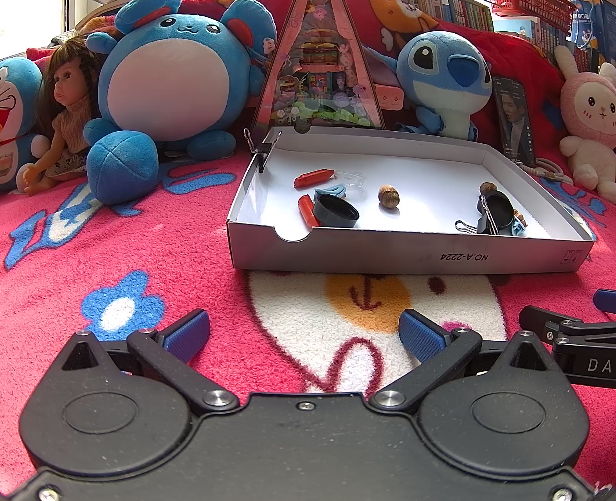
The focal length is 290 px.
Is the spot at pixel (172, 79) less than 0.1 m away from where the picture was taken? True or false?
false
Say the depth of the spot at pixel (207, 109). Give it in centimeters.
29.6
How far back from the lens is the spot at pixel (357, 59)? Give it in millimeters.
291
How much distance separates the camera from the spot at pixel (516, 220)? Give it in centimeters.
21.9
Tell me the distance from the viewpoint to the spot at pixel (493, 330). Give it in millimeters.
144
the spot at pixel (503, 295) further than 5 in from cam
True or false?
true
